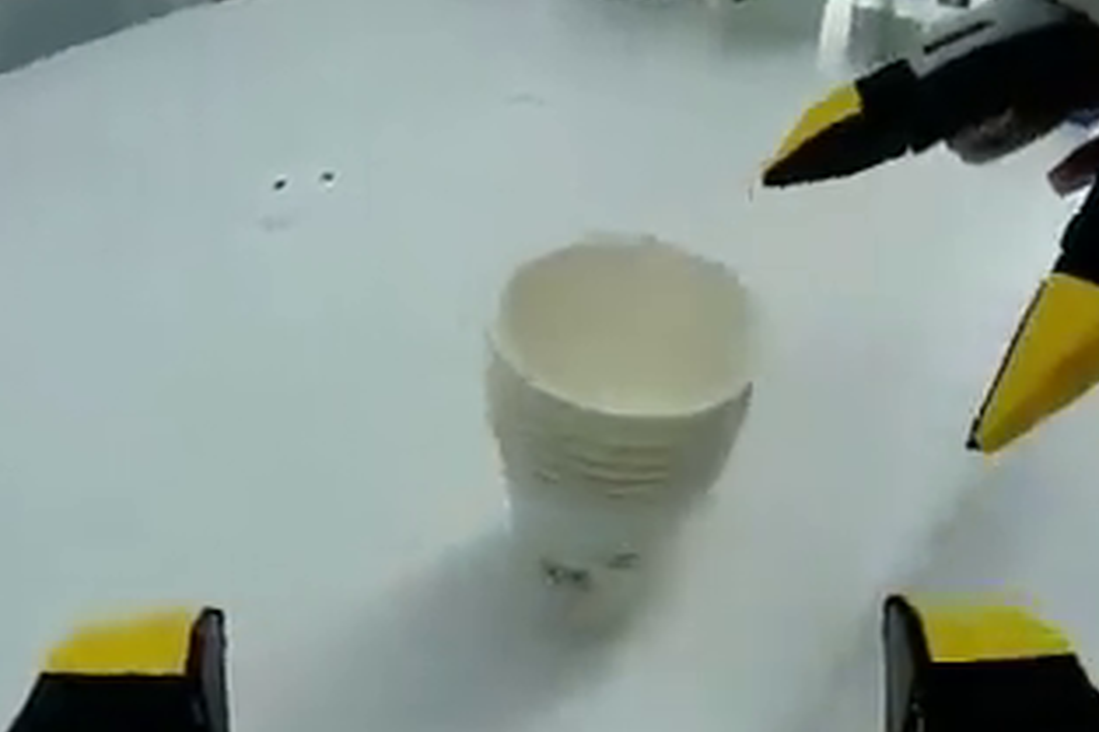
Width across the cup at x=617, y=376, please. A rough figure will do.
~6 centimeters

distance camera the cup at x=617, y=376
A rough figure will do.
~19 centimeters

